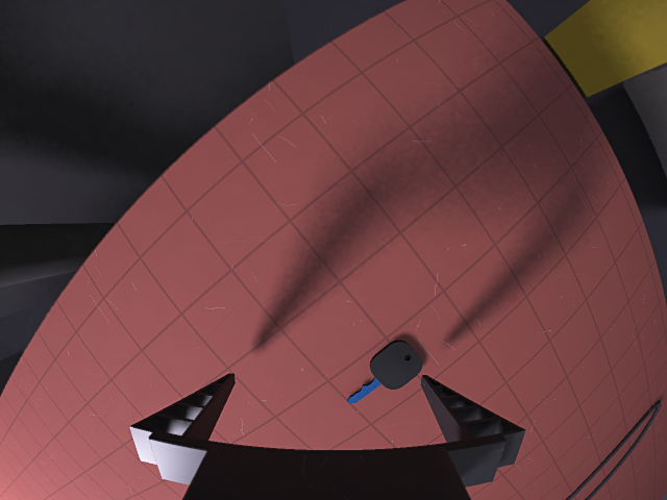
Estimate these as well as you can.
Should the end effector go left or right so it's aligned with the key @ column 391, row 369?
right

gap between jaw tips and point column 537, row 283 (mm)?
147 mm

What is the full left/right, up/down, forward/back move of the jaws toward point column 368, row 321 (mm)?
23 mm to the right, 32 mm up and 14 mm forward

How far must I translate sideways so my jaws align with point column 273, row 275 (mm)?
30 mm to the left

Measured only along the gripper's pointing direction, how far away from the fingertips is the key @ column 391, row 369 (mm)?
11 mm

